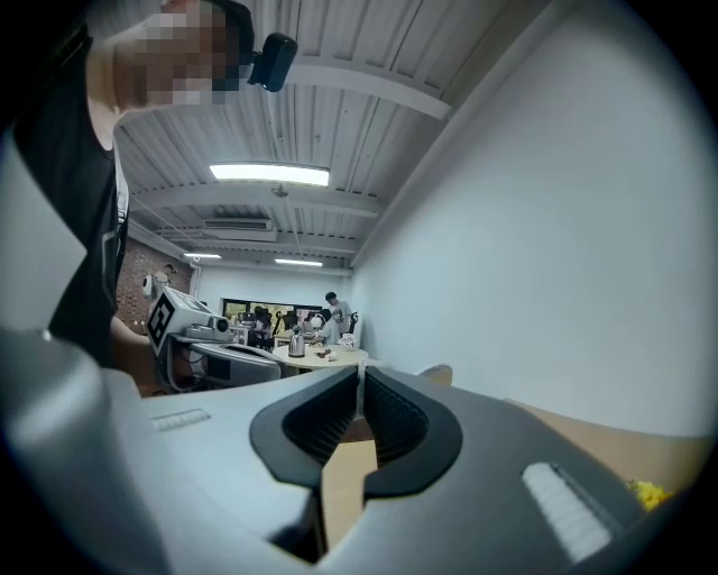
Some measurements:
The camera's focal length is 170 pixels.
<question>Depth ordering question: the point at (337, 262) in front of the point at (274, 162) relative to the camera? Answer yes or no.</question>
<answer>No</answer>
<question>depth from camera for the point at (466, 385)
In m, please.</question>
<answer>~0.87 meters</answer>
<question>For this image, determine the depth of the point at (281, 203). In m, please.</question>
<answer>~2.05 meters</answer>
